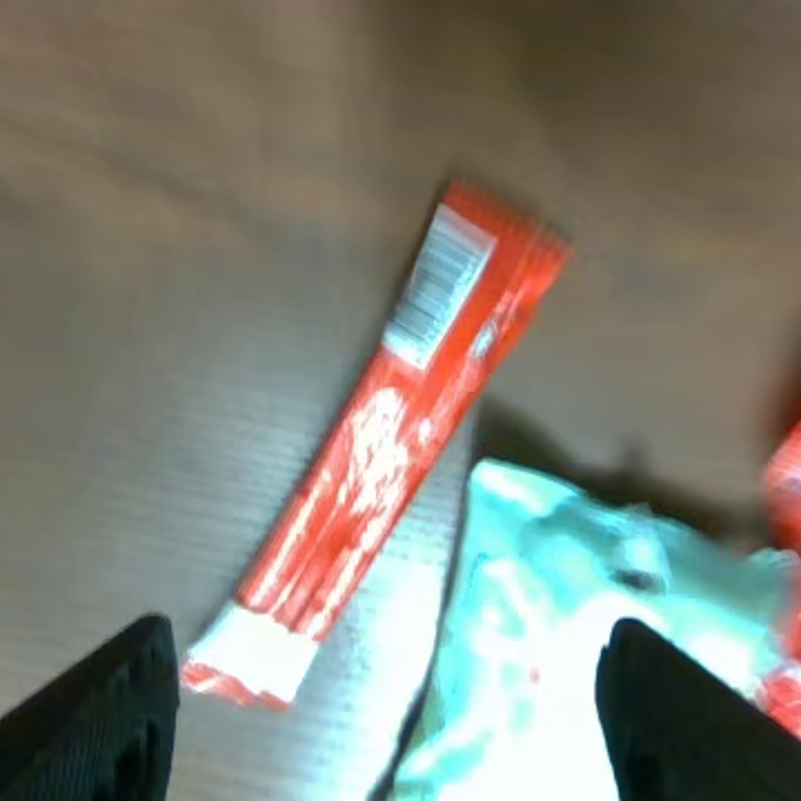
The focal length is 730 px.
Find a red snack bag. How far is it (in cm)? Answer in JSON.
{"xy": [492, 256], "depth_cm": 17.8}
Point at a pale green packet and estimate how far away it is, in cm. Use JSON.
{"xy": [570, 566], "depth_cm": 17.3}
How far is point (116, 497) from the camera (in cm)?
20.4
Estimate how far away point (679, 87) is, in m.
0.166
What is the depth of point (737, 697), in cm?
7.2
